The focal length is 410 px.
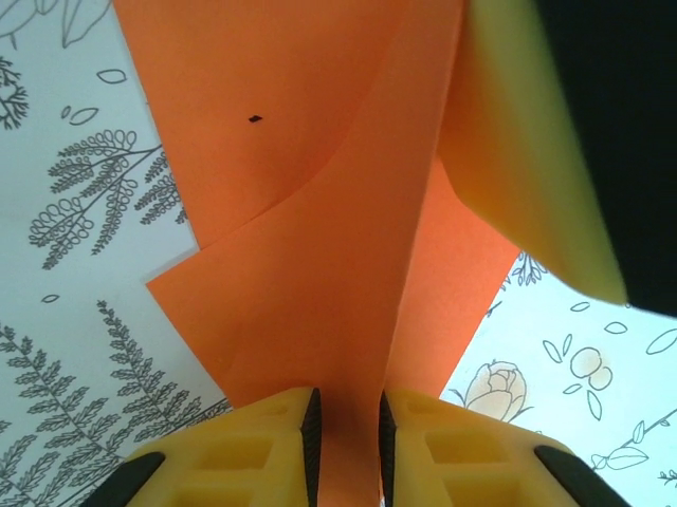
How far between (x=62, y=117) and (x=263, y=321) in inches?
2.38

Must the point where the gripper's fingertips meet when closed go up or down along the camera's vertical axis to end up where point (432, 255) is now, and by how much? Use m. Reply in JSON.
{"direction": "up", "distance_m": 0.034}

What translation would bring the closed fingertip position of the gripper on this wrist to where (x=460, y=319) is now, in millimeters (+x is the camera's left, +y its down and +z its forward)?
(-27, -18, 6)

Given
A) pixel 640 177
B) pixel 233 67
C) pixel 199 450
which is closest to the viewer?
pixel 640 177

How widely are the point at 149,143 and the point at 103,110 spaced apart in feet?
0.037

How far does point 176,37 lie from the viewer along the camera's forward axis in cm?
8.7

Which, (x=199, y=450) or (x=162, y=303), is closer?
(x=199, y=450)

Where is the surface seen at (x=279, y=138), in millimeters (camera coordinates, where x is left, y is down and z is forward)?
(14, -26, 91)

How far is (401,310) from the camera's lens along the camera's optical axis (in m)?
0.097

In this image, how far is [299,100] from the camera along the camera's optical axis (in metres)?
0.091

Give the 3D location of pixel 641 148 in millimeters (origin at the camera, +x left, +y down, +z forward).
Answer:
(-25, -9, 35)

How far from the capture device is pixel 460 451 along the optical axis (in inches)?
2.81

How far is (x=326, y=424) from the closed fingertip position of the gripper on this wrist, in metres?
0.009

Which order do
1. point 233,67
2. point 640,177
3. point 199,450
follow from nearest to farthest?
point 640,177
point 199,450
point 233,67

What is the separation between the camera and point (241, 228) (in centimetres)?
9.1

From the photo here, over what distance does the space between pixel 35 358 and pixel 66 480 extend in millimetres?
28

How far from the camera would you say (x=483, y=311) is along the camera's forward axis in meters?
0.101

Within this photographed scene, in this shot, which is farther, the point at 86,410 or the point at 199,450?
the point at 86,410

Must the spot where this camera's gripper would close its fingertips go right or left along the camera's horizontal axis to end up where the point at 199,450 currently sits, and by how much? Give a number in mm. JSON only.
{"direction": "left", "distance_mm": 26}

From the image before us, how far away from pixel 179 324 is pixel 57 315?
0.084 ft

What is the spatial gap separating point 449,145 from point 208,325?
0.064 meters

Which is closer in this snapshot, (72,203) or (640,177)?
(640,177)

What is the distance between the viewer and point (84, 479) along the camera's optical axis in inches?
3.60

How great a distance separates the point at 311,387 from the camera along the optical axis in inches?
3.76

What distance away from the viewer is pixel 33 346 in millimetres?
88

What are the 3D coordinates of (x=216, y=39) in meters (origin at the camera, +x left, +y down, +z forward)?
(0.027, -0.046, 0.088)

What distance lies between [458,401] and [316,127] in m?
0.074
